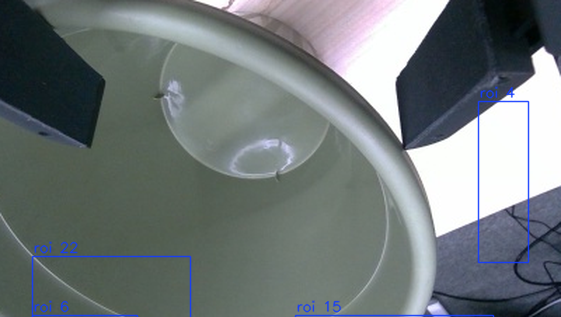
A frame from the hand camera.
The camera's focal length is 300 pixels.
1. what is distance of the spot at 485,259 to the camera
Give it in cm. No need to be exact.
132 centimeters
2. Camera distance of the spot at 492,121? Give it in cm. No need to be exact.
28 centimeters
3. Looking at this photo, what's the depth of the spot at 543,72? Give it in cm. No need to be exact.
26 centimeters
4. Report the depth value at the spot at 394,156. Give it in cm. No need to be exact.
9 centimeters
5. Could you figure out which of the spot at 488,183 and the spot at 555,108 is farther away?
the spot at 488,183
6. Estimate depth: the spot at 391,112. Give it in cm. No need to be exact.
29 centimeters
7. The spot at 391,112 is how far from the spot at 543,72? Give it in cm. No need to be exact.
13 centimeters
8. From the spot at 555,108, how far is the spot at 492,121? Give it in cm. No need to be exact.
5 centimeters
